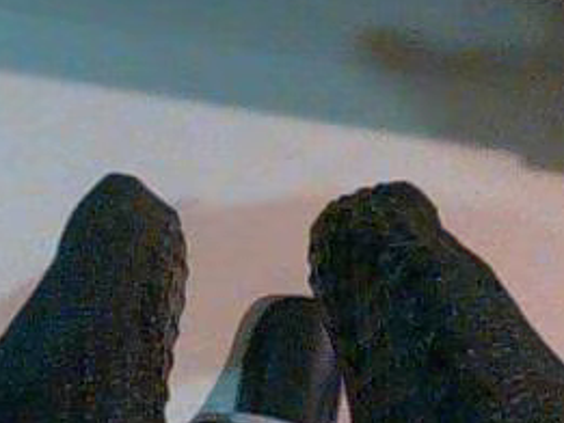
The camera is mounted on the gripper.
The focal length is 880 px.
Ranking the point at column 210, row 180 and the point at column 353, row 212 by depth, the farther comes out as the point at column 210, row 180.
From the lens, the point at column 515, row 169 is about 0.620 m away.
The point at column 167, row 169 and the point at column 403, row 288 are 0.549 m apart.
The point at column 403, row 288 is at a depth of 0.081 m.
